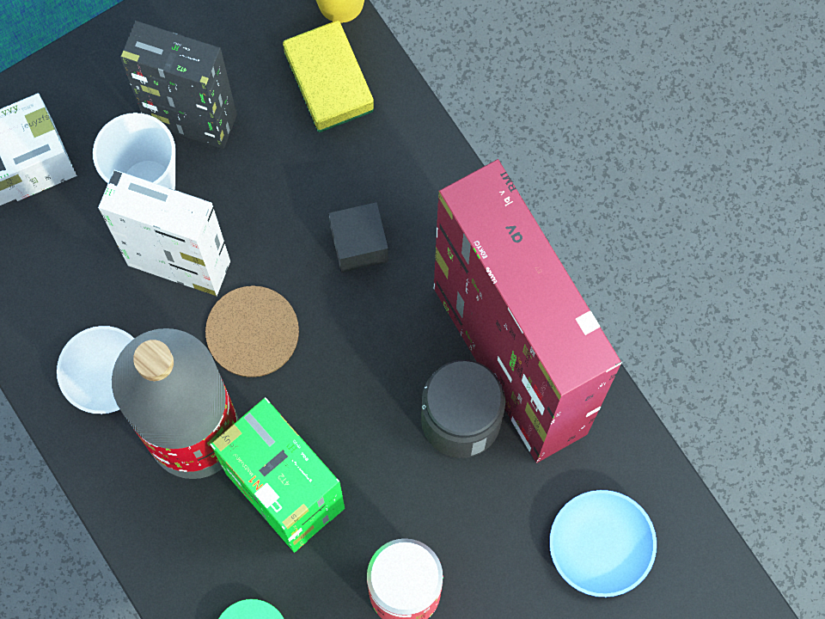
Between the cup seen at [137, 150] and the box seen at [180, 83], the distance is 0.14 m.
By my estimate, the bowl seen at [602, 543] is 1.80 m from the camera.
Seen from the camera, pixel [15, 459] lies at a depth of 2.63 m.
The bowl seen at [602, 543] and pixel [203, 489] sit about 0.38 m from each other.
